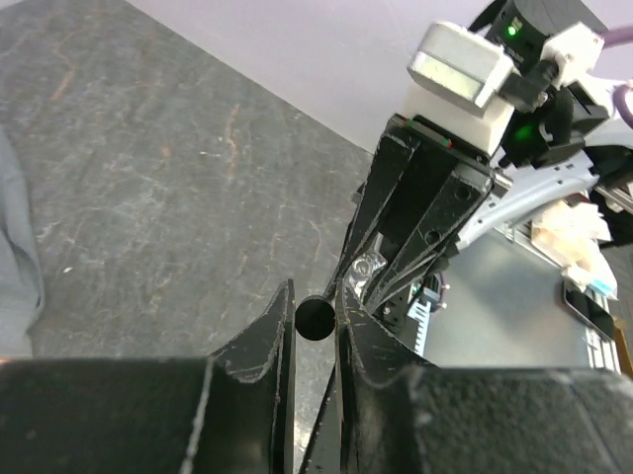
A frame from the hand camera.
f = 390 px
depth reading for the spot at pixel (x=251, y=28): 730 mm
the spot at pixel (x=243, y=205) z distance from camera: 605 mm
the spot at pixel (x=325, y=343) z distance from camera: 547 mm
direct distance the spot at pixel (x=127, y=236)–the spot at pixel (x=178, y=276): 84 mm
